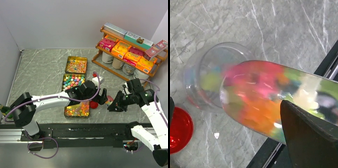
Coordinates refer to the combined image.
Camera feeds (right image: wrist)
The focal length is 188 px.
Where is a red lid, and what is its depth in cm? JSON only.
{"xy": [179, 130], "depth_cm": 25.9}
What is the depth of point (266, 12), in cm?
35.1
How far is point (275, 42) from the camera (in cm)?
34.9
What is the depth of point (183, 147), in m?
0.254
